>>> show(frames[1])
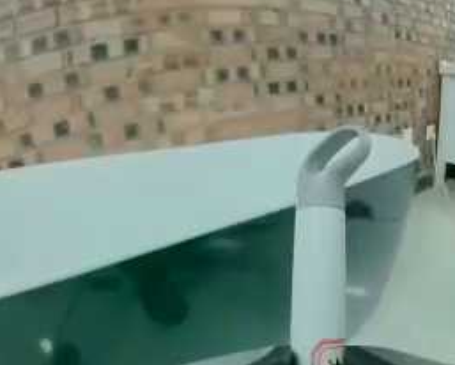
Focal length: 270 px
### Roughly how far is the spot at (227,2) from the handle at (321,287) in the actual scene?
Approximately 95.0 centimetres.

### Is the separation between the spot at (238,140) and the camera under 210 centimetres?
Yep

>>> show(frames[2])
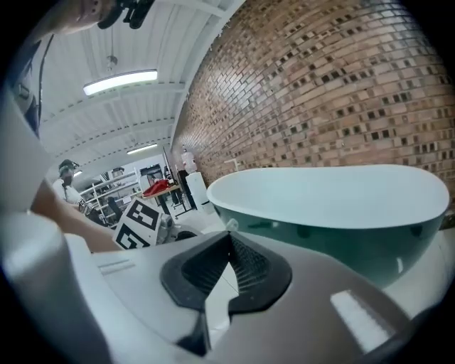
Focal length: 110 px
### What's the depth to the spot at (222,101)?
Around 114.3 centimetres.

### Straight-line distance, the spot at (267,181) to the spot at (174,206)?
Just about 354.6 centimetres.

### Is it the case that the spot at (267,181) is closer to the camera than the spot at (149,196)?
Yep

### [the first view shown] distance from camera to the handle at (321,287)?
Approximately 8.8 centimetres.

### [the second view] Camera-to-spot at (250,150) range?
Around 111.3 centimetres.

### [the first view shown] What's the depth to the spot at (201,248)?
25.7 centimetres.

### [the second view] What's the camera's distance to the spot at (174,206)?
I'd estimate 345.4 centimetres.

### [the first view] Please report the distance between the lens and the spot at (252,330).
Its depth is about 32.4 centimetres.

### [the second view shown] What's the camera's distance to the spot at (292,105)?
The spot at (292,105) sits about 63.3 centimetres away.

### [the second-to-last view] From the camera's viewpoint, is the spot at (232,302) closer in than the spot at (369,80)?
Yep

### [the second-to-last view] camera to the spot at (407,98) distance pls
Its depth is about 117.9 centimetres.

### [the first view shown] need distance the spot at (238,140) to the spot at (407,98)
Around 97.9 centimetres.

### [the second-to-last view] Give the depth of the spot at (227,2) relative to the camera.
The camera is 81.1 centimetres from the spot at (227,2).

